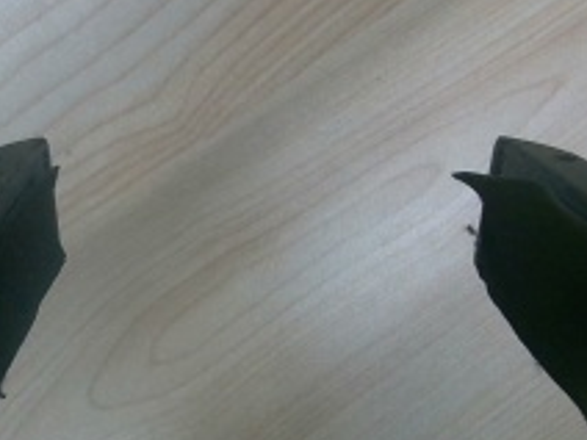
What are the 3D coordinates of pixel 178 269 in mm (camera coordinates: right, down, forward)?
(-34, 15, 177)

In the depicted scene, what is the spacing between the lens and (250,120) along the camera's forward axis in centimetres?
17.9

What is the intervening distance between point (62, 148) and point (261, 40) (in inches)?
2.66

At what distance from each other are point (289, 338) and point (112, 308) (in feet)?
0.175

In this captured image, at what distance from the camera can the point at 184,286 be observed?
0.177 metres

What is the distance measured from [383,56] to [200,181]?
68 mm

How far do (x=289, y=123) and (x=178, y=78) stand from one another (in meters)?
0.036

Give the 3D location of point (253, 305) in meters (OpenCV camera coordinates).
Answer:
(-0.013, 0.025, 0.181)

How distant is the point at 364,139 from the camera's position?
7.30 inches

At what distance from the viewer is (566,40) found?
0.645 ft

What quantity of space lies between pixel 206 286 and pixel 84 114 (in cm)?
6.2

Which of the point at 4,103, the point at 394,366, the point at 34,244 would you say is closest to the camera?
the point at 34,244

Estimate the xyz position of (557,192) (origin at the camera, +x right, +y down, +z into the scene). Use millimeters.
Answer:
(38, -4, 92)

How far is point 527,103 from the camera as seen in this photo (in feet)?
0.639

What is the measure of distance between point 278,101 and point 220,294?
0.199 ft

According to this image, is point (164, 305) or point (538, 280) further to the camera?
point (164, 305)

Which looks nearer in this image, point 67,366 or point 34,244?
point 34,244

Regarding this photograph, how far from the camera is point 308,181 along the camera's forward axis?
0.600 feet

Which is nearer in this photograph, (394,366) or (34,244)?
(34,244)

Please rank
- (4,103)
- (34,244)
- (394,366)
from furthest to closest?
(394,366) → (4,103) → (34,244)

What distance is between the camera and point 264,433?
0.600 ft

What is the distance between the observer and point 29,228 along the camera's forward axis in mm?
91

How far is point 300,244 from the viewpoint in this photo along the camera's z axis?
18.3cm
